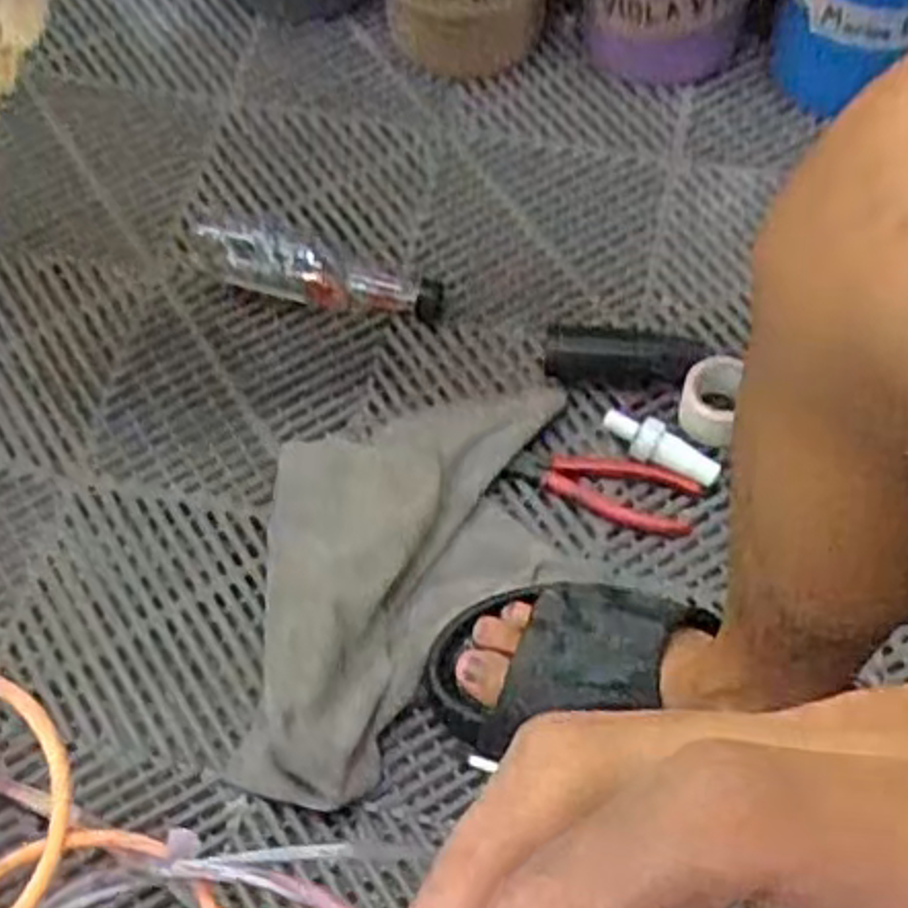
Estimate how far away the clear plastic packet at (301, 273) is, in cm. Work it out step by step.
Edges: (189, 241), (444, 308)
True size across the view ≈ 21.2 cm
Apparent size = √((444 − 189)² + (308 − 241)²) = 264 px
Focal length ≈ 1180 px
Depth = focal length × true size / apparent size = 1180 × 21.2 / 264 = 94.8 cm
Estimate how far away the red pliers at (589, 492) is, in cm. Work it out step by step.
Edges: (504, 470), (691, 521)
True size across the view ≈ 14.0 cm
Apparent size = √((691 − 504)² + (521 − 470)²) = 194 px
Depth = focal length × true size / apparent size = 1180 × 14.0 / 194 = 85.2 cm
